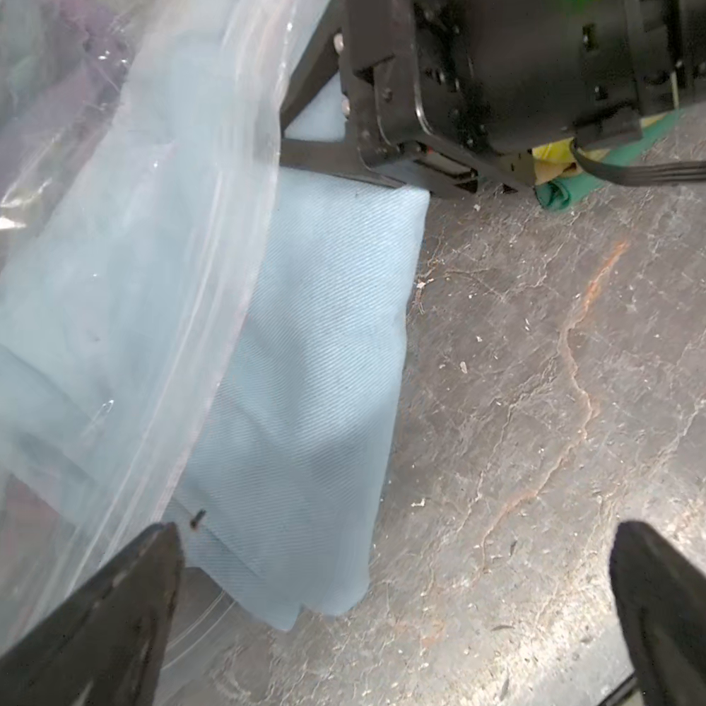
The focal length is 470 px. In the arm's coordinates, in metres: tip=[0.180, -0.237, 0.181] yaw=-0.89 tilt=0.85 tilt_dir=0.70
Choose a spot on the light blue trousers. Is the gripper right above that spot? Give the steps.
Light blue trousers: at (311, 354)
Where the gripper would land: (391, 515)
Error right in the picture ≈ -0.029 m
Error up in the picture ≈ 0.057 m
Picture right, in the arm's axes = (cos(yaw), sin(yaw)) = (cos(-0.89), sin(-0.89)) = (0.629, -0.777)
Picture up, in the arm's axes = (-sin(yaw), cos(yaw)) = (0.777, 0.629)
Move = error right * picture right + error up * picture up = -0.029 * (0.629, -0.777) + 0.057 * (0.777, 0.629) = (0.026, 0.058) m
New position = tip + move = (0.180, -0.237) + (0.026, 0.058) = (0.206, -0.179) m
Distance to move = sqrt(0.026^2 + 0.058^2) = 0.064 m
Lined up (within 0.02 m)? 0.064 >= 0.02, so no
